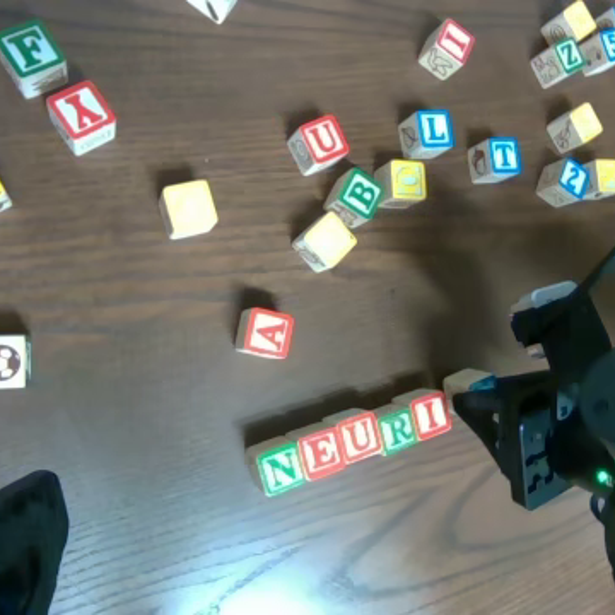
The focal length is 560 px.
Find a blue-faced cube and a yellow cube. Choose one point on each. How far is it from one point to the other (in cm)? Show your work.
Blue-faced cube: at (494, 159), depth ≈ 46.1 cm
Yellow cube: at (187, 207), depth ≈ 36.4 cm
Difference across the image ≈ 23.8 cm
Depth difference = 46.1 − 36.4 = 9.7 cm
Straight-line distance = √(difference across the image² + depth difference²) = √(23.8² + 9.7²) = 25.7 cm
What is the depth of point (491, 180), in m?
0.479
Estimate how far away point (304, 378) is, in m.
0.417
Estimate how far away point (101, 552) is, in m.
0.357
